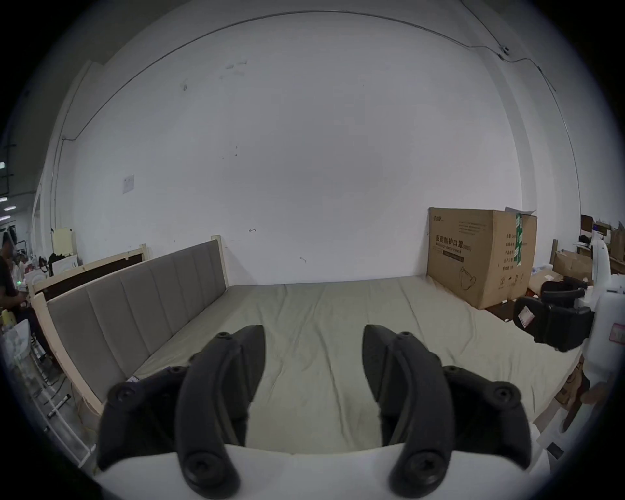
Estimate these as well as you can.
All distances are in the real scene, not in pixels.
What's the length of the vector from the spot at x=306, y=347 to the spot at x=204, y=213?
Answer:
1.160 metres
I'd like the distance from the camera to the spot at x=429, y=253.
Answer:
1.188 metres
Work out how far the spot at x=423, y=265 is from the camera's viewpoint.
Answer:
1.234 metres
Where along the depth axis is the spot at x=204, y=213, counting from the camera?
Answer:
1.201 metres
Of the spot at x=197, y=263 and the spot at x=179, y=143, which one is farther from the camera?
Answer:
the spot at x=179, y=143
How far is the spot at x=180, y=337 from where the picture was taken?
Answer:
0.631 metres
